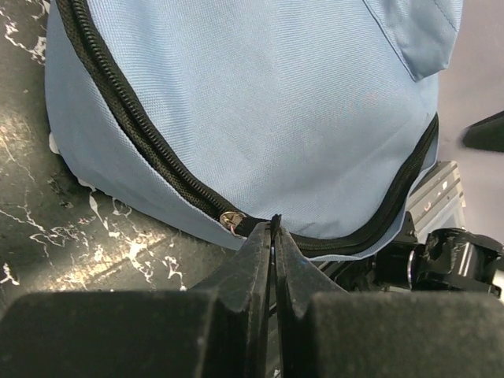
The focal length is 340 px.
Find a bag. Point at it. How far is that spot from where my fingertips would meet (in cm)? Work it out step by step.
Where the fingertips would meet: pixel (271, 233), depth ≈ 14.9 cm
Bag: pixel (242, 109), depth ≈ 18.3 cm
Forward = object depth − fingertip depth = 18.3 − 14.9 = 3.4 cm
Right of the fingertips ≈ -1.6 cm
Down from the fingertips ≈ -6.2 cm
Distance = √(forward² + right² + down²) = √(3.4² + (-1.6)² + (-6.2)²) = 7.2 cm
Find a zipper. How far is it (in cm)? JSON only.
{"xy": [90, 46], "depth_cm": 13.8}
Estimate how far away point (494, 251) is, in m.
0.36
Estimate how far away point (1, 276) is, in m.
0.22
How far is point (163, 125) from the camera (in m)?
0.16
